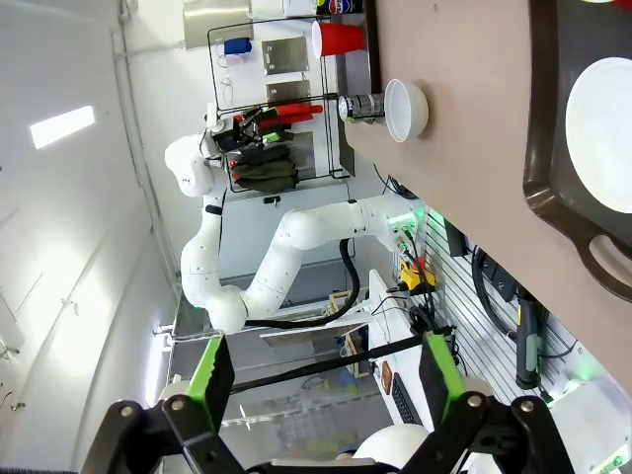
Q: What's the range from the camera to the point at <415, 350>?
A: About 1.08 m.
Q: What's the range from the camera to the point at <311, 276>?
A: About 5.07 m.
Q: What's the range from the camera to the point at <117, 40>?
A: About 3.29 m.
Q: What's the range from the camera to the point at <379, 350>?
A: About 0.76 m.
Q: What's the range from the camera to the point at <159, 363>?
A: About 3.16 m.
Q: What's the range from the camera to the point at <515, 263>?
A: About 0.41 m.
